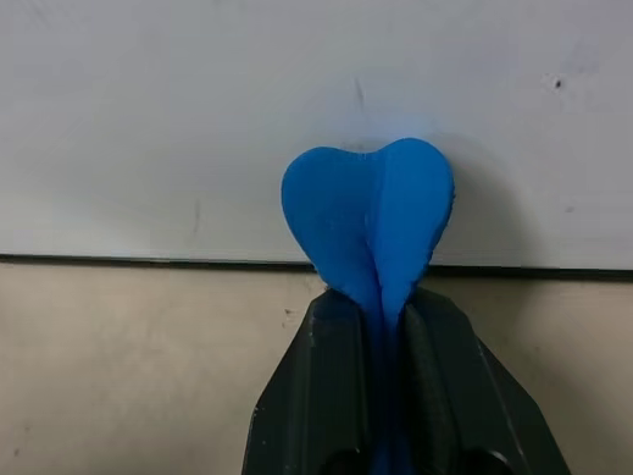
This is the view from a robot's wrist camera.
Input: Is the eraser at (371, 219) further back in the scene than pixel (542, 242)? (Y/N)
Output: N
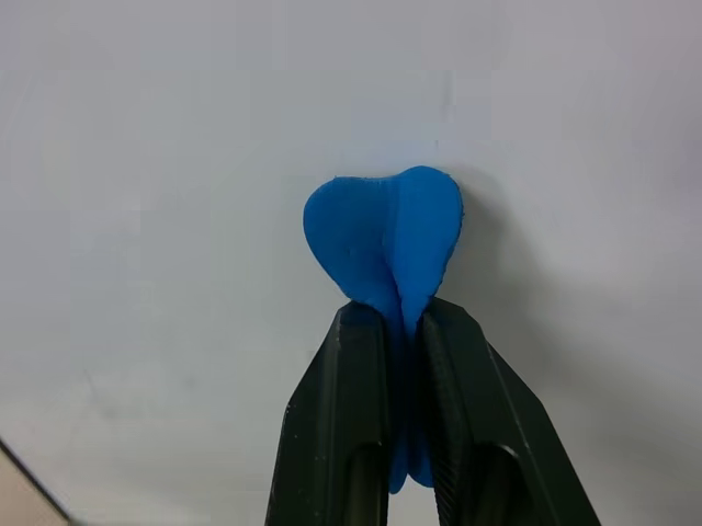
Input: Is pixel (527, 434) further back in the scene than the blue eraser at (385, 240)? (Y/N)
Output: N
